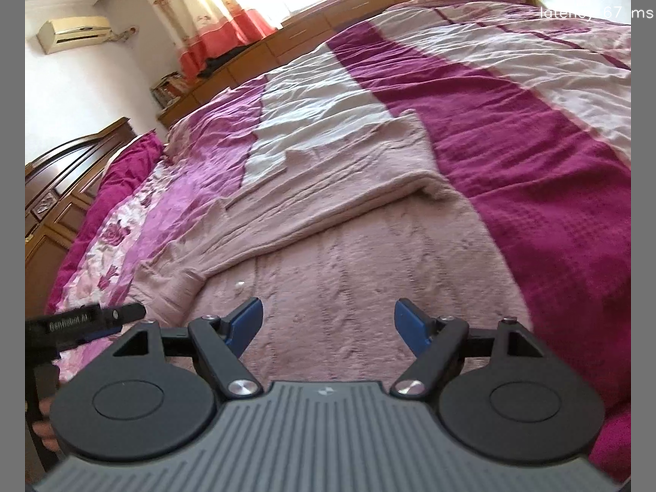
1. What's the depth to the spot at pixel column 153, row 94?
approximately 84.6 inches
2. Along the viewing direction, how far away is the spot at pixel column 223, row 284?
approximately 12.0 inches
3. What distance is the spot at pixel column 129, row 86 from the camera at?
approximately 72.3 inches
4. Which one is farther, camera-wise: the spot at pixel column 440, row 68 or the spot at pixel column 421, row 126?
the spot at pixel column 440, row 68
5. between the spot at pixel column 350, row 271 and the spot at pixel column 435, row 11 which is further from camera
the spot at pixel column 435, row 11
